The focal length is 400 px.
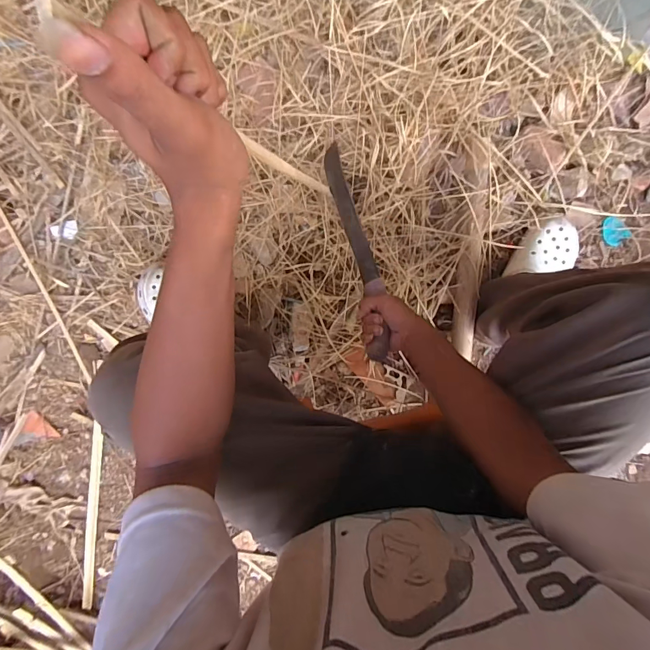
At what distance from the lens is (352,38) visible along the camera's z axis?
70.9 centimetres

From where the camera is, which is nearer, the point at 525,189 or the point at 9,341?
the point at 525,189

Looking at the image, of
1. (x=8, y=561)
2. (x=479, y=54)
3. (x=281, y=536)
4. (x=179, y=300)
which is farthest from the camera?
(x=8, y=561)

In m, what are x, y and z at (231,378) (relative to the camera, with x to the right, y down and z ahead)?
(-0.078, 0.044, 0.329)

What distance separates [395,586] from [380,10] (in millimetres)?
835

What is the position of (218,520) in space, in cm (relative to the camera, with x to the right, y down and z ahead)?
(-8.2, 15.2, 30.9)

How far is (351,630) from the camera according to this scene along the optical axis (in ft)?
0.902

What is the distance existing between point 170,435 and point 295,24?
0.763m

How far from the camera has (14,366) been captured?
0.837 m

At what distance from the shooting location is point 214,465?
35.3 cm

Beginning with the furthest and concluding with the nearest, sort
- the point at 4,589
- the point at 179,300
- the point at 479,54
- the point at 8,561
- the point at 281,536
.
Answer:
the point at 4,589
the point at 8,561
the point at 479,54
the point at 281,536
the point at 179,300

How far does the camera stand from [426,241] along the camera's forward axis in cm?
78.4

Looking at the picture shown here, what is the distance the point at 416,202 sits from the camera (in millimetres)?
764

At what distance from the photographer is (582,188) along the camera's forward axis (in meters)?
0.774

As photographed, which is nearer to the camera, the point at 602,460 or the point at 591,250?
the point at 602,460

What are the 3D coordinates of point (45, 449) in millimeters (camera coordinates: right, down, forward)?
(-617, 275, 883)

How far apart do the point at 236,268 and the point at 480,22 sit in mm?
616

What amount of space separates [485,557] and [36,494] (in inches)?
38.58

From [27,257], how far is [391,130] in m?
0.754

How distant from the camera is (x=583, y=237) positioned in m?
0.794

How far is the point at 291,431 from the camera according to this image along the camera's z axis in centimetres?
49.9

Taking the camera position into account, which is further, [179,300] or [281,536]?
[281,536]

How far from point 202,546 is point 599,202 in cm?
89.8
